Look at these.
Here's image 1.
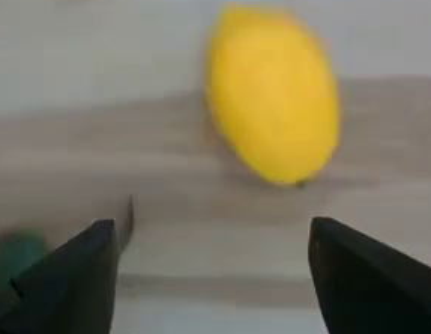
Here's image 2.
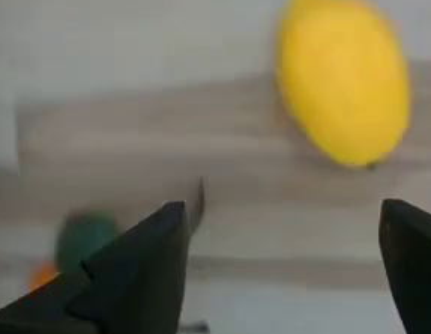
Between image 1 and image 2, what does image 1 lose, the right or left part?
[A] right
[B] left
[B]
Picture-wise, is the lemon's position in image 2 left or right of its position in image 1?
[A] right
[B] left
[A]
